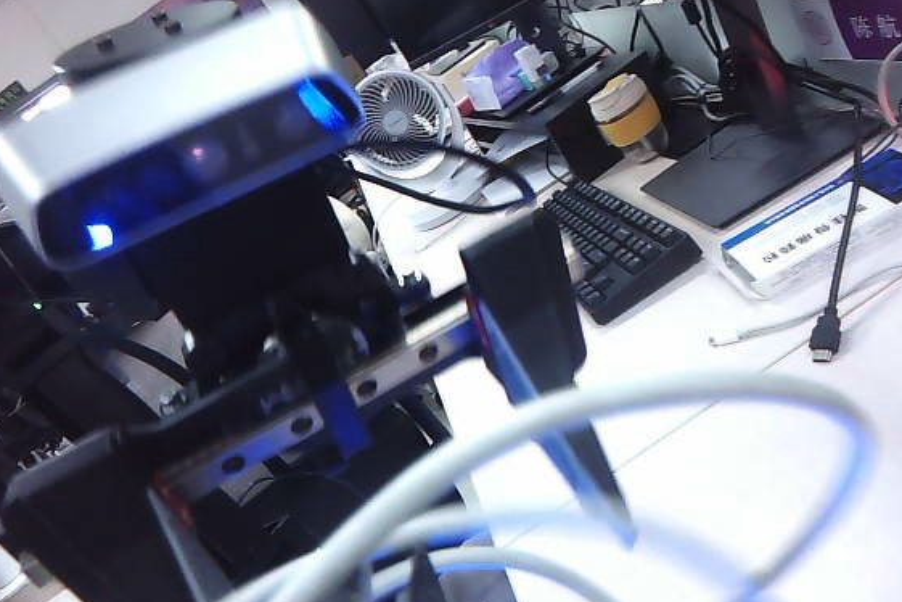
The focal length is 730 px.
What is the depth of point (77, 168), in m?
0.135
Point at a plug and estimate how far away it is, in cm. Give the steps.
Location: (827, 333)
Edge pixels: (824, 313), (824, 361)
Size in the image = 361 - 313 = 48 px
True size ≈ 3.9 cm
Depth = focal length * true size / size in the image = 730 * 3.9 / 48 = 59.3 cm
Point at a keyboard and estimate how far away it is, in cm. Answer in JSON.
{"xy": [634, 253], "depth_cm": 80.6}
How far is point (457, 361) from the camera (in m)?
0.223
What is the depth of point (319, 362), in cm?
19.4
